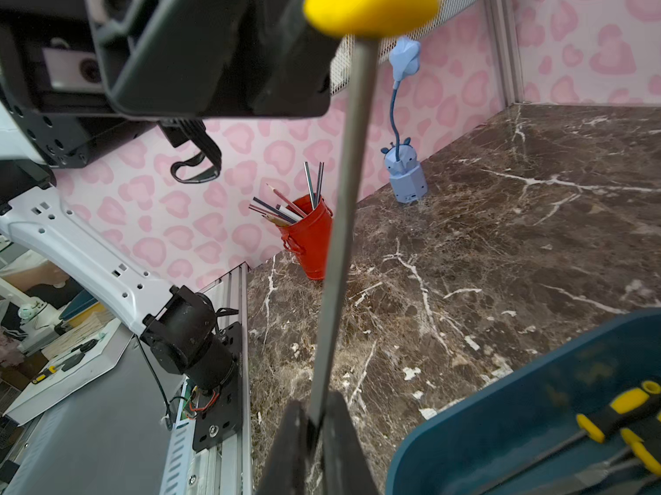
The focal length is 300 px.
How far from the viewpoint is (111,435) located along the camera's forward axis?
459 millimetres

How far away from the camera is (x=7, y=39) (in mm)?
65

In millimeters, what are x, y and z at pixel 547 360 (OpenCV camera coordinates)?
(148, 73, 218)

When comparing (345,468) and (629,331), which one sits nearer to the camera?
(345,468)

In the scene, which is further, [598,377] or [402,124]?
[402,124]

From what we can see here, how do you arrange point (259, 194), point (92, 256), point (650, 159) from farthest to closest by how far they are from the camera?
point (259, 194), point (650, 159), point (92, 256)

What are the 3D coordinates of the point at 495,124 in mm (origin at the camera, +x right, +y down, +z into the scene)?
(349, -246, 668)

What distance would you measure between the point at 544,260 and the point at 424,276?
0.13m

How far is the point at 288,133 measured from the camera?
64.2 centimetres

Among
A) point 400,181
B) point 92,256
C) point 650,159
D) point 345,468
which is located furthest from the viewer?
point 400,181

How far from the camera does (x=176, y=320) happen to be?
352 mm

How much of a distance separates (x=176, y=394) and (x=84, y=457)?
0.18 metres

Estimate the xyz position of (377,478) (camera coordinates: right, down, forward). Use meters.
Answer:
(0.040, 0.192, 0.266)

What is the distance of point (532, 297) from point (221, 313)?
17.31 inches

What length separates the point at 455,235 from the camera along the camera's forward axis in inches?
18.12

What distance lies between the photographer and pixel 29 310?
0.94 m

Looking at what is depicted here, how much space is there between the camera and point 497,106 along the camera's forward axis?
0.74 meters

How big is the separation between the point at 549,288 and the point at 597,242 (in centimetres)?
7.8

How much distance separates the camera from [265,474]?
0.07 m

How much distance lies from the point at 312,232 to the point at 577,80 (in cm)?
57.1

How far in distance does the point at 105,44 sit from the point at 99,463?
59.1 cm

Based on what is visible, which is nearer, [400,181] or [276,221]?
[276,221]

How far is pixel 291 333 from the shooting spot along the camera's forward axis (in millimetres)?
458
